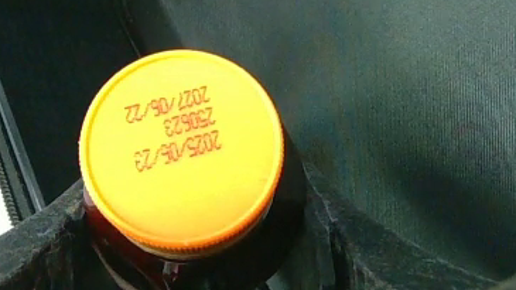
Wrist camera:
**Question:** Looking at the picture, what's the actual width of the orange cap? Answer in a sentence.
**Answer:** It measures about 3.6 cm.

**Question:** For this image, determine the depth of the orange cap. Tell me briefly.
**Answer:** Roughly 10.0 cm from the viewpoint.

